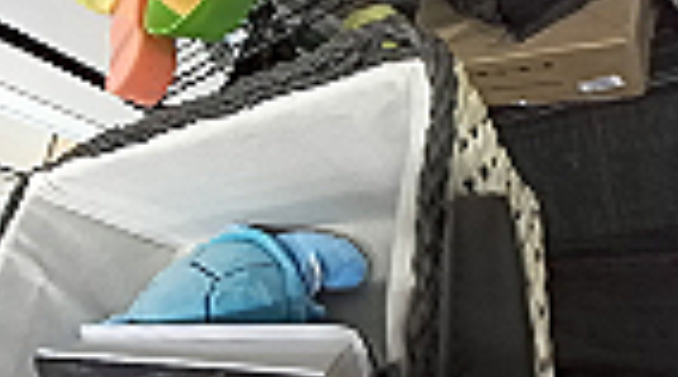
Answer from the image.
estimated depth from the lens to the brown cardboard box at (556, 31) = 567 mm
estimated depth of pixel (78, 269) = 375 mm
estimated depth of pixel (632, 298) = 695 mm
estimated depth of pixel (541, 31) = 579 mm
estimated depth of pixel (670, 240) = 685 mm
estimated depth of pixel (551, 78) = 611 mm
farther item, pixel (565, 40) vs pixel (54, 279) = pixel (565, 40)
